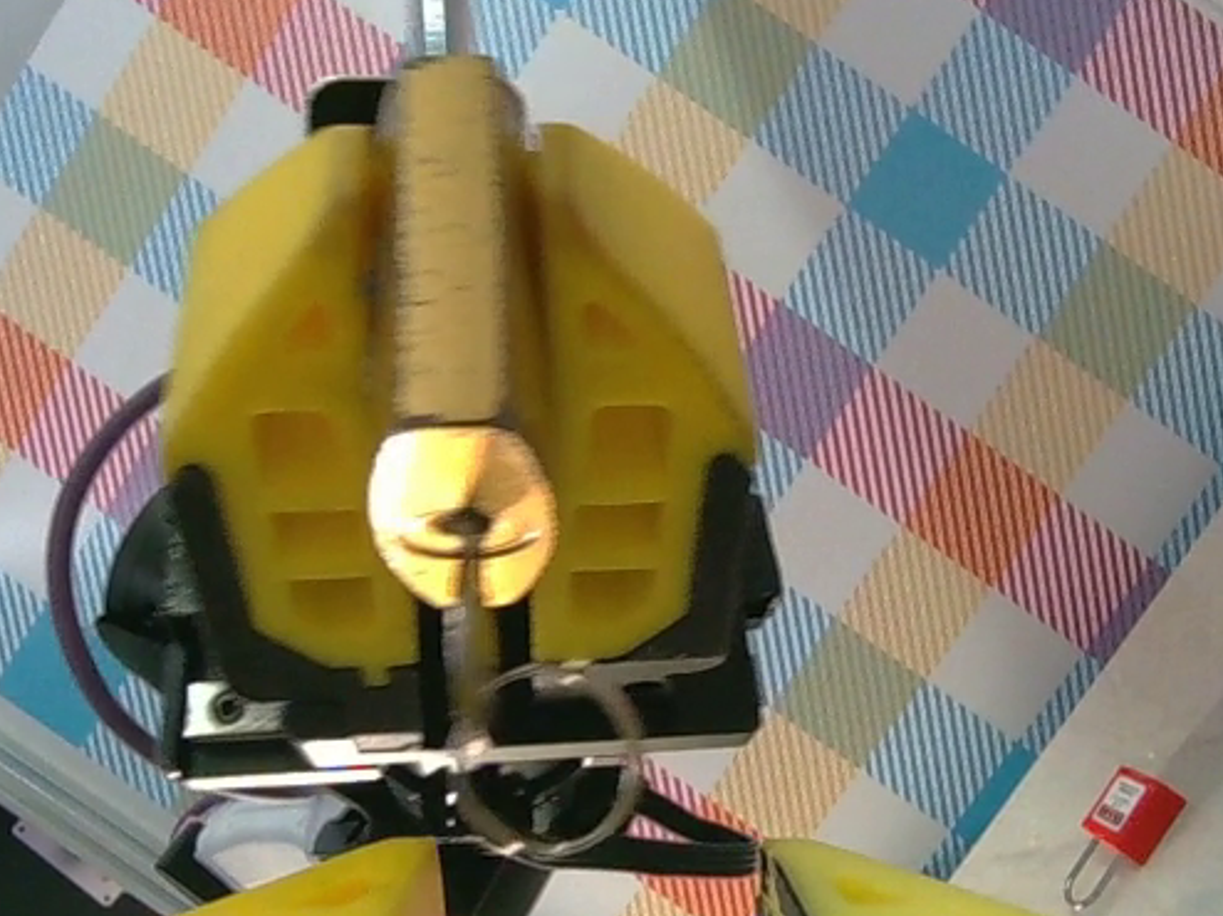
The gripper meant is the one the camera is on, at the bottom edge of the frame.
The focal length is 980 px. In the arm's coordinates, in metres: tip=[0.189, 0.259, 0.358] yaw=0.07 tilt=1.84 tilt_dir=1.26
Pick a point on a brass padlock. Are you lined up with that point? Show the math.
Brass padlock: at (451, 295)
Where the gripper would land if lowered vertically: below the image
Gap right in the image ≈ 0.036 m
Gap up in the image ≈ -0.015 m, ignoring height (the point only appears above the landing spot because of the viewpoint)
Image right, in the arm's axes = (cos(yaw), sin(yaw)) = (cos(0.07), sin(0.07)) = (0.998, 0.070)
Image up, in the arm's axes = (-sin(yaw), cos(yaw)) = (-0.070, 0.998)
Move = gap right × image right + gap up × image up = 0.036 × (0.998, 0.070) + (-0.015) × (-0.070, 0.998) = (0.037, -0.012) m
Goal = tip + move = (0.189, 0.259) + (0.037, -0.012) = (0.226, 0.247) m
Distance to move = √(0.037² + (-0.012)²) = 0.039 m
Lined up (within 0.02 m)? 0.039 ≥ 0.02, so no
